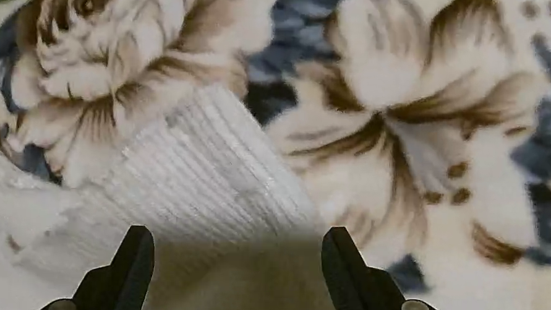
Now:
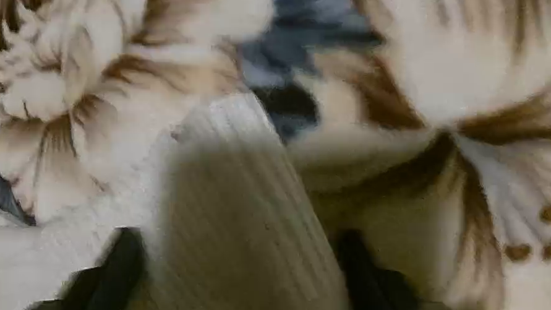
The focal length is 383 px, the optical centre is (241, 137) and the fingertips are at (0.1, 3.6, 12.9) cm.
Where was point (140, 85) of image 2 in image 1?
[175, 77]
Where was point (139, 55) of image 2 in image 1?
[176, 57]
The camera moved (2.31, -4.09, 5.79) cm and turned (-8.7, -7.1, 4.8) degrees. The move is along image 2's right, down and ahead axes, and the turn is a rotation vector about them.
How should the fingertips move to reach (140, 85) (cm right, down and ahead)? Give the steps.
Same point in image 1: (175, 77)
Lens distortion: small
Corrected for the turn = (175, 77) rotated by (8.7, 7.1, -4.8) degrees = (214, 21)
Disparity in x = 214 - 140 = 74 px
Pixels from centre = 214 - 241 = -27 px
Depth = (focal length * move right - pixels from centre * move ahead) / disparity = (383 * 2.31 - (-27) * 5.79) / 74 = (884.73 - (-156.33)) / 74 = 1041.06 / 74 = 14.1 cm
Right of the camera = (x - centre x) * depth / focal length = (140 - 241) * 14.1 / 383 = -3.7 cm
Down from the camera = (y - centre y) * depth / focal length = (85 - 137) * 14.1 / 383 = -1.9 cm
Offset = (right, down, depth) - fingertips = (-3.7, -1.9, 14.1) - (0.1, 3.6, 12.9) = (-3.8, -5.5, 1.2) cm
Would the fingertips close on that exact spot? no
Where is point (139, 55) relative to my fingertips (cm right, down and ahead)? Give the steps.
Same point in image 1: (176, 57)
Lens distortion: small
Corrected for the turn = (176, 57) rotated by (8.7, 7.1, -4.8) degrees = (213, 0)
Disparity in x = 213 - 139 = 74 px
Pixels from centre = 213 - 241 = -28 px
Depth = (focal length * move right - pixels from centre * move ahead) / disparity = (383 * 2.31 - (-28) * 5.79) / 74 = (884.73 - (-162.12)) / 74 = 1046.85 / 74 = 14.1 cm
Right of the camera ~ -3.9 cm
Down from the camera ~ -3.2 cm
Offset = (right, down, depth) - fingertips = (-3.9, -3.2, 14.1) - (0.1, 3.6, 12.9) = (-4.0, -6.8, 1.2) cm
Would the fingertips close on that exact spot? no
